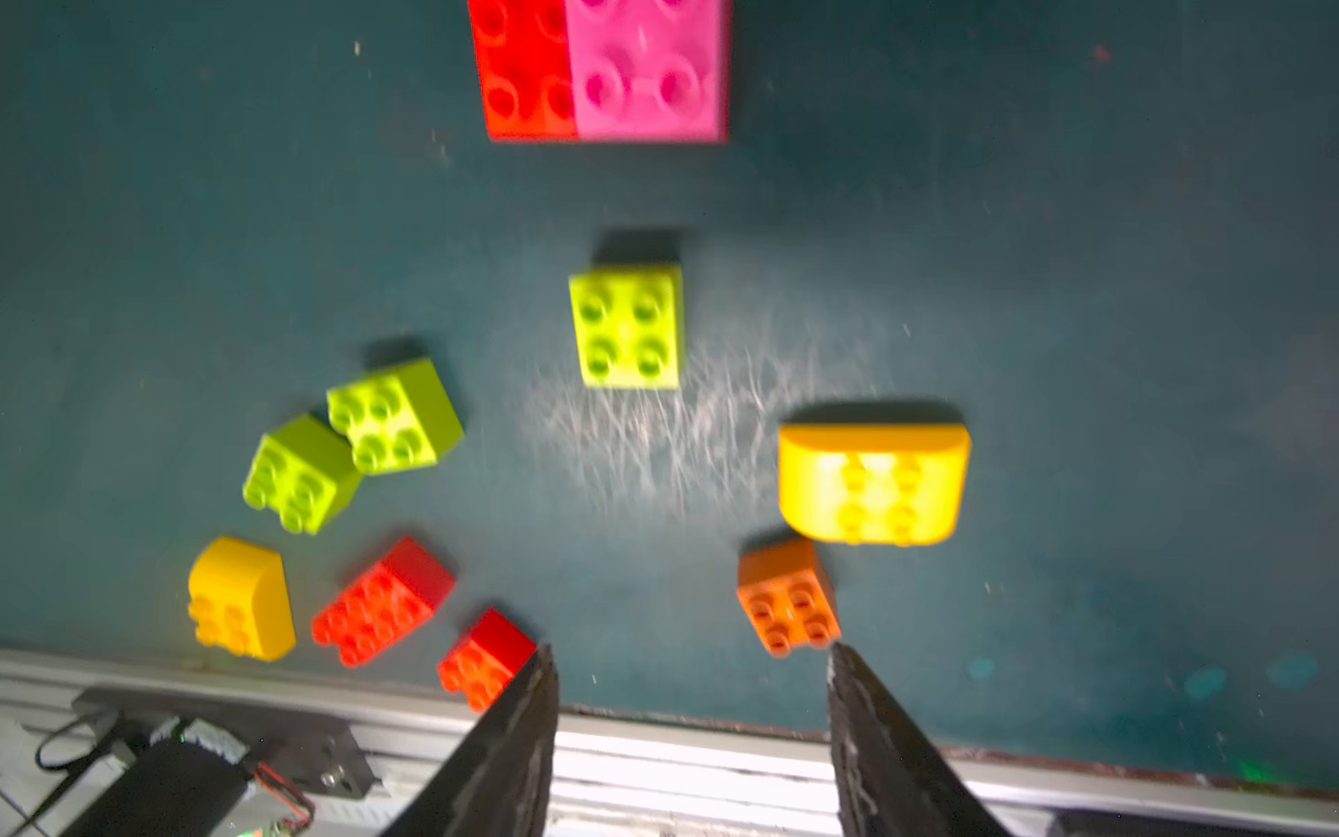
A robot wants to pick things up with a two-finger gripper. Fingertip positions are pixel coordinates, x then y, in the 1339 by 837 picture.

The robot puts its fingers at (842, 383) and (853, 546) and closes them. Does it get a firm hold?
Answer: Yes

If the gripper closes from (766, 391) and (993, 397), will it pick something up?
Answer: No

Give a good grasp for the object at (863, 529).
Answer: [[865, 370], [872, 559]]

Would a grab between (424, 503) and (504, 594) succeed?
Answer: No

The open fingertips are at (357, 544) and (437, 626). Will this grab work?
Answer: Yes

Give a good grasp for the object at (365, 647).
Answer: [[348, 552], [432, 628]]

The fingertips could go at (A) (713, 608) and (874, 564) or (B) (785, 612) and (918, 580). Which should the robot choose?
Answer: A

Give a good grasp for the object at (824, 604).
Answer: [[729, 603], [854, 569]]

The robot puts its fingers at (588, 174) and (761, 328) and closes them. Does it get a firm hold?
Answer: No

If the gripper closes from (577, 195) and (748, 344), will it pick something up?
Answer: No

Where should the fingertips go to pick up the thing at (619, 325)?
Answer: [[561, 319], [716, 317]]

